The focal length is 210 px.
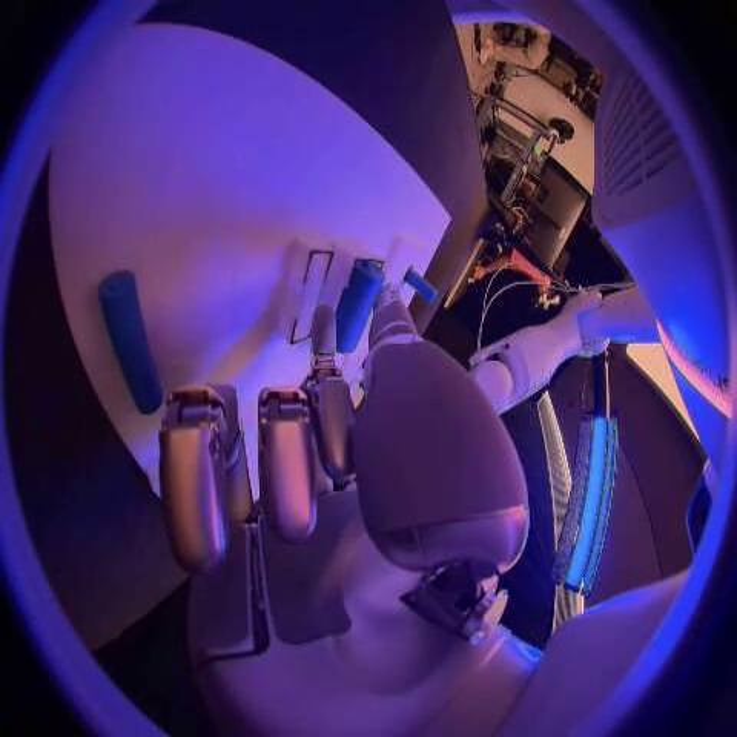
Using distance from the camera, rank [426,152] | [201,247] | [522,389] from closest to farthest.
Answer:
[201,247] → [426,152] → [522,389]

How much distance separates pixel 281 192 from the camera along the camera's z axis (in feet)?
0.263

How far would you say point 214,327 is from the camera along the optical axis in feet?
0.292

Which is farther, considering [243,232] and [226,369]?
[226,369]

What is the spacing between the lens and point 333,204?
0.358 ft

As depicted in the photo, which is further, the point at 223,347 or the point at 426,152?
the point at 426,152

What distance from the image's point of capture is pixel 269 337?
128mm

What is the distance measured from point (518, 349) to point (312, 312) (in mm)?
399

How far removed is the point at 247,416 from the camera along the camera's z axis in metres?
0.150

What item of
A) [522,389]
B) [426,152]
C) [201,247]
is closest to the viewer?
[201,247]

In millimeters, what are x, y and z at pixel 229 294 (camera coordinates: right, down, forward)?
(-67, -29, 88)

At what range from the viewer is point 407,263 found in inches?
9.47

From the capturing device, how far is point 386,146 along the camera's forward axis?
0.108 metres

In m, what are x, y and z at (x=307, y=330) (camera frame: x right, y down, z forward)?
(-0.039, -0.021, 0.141)

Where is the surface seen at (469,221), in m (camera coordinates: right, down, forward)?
(0.236, -0.261, 0.381)

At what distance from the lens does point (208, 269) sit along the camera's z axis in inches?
2.83

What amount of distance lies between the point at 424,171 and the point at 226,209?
175mm

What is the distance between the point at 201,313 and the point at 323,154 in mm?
88

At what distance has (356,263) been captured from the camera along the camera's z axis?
131 millimetres

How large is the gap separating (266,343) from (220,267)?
57 mm

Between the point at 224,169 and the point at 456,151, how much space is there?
9.66 inches

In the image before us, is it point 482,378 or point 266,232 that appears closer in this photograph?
point 266,232

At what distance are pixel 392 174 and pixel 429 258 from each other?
0.186 metres
